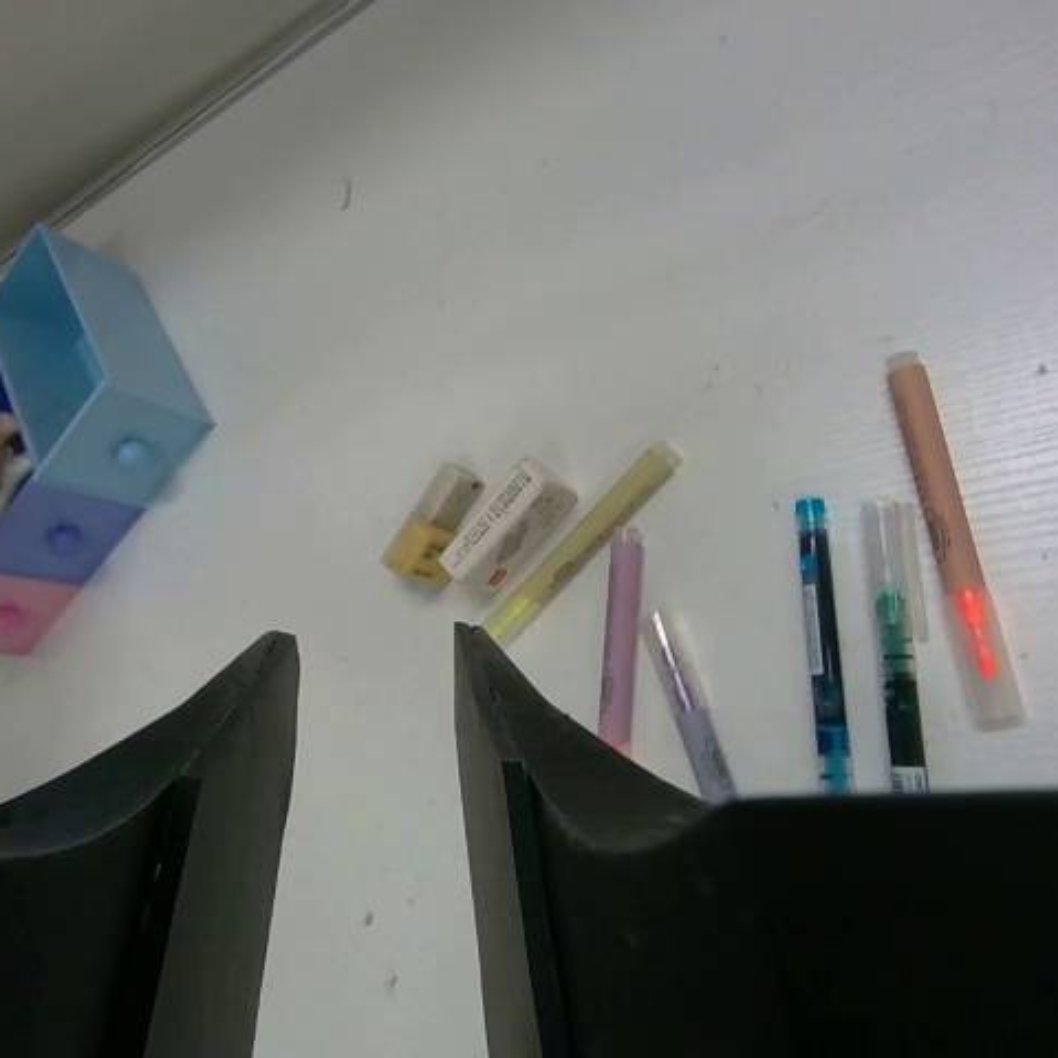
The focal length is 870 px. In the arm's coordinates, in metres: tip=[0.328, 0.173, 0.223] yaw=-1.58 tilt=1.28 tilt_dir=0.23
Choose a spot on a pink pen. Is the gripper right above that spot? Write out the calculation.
Pink pen: pixel (629, 549)
Where the gripper would land: (748, 731)
Offset right in the image ≈ -0.034 m
Offset up in the image ≈ 0.069 m
Image right, in the arm's axes = (cos(yaw), sin(yaw)) = (cos(-1.58), sin(-1.58)) = (-0.009, -1.000)
Image up, in the arm's axes = (-sin(yaw), cos(yaw)) = (1.000, -0.009)
Move = offset right * image right + offset up * image up = -0.034 * (-0.009, -1.000) + 0.069 * (1.000, -0.009) = (0.069, 0.033) m
New position = tip + move = (0.328, 0.173) + (0.069, 0.033) = (0.397, 0.206) m
Length of the move = sqrt(0.069^2 + 0.033^2) = 0.076 m
Lined up (within 0.02 m)? 0.076 >= 0.02, so no
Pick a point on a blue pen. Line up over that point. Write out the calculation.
Blue pen: pixel (814, 556)
Where the gripper would land: (748, 731)
Offset right in the image ≈ 0.032 m
Offset up in the image ≈ 0.054 m
Image right, in the arm's axes = (cos(yaw), sin(yaw)) = (cos(-1.58), sin(-1.58)) = (-0.009, -1.000)
Image up, in the arm's axes = (-sin(yaw), cos(yaw)) = (1.000, -0.009)
Move = offset right * image right + offset up * image up = 0.032 * (-0.009, -1.000) + 0.054 * (1.000, -0.009) = (0.054, -0.032) m
New position = tip + move = (0.328, 0.173) + (0.054, -0.032) = (0.382, 0.141) m
Length of the move = sqrt(0.054^2 + (-0.032)^2) = 0.063 m
Lined up already (within 0.02 m)? 0.063 >= 0.02, so no
